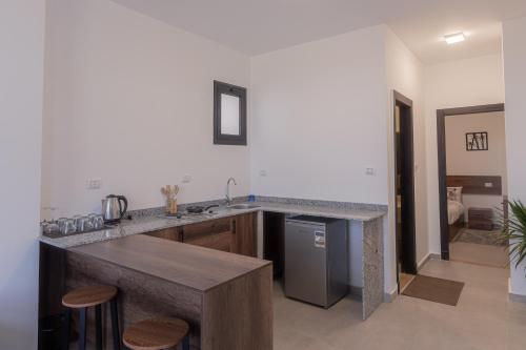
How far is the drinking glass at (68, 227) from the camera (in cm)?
239.6
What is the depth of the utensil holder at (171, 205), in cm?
329.3
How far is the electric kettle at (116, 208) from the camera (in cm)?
274.2
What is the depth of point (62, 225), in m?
2.389
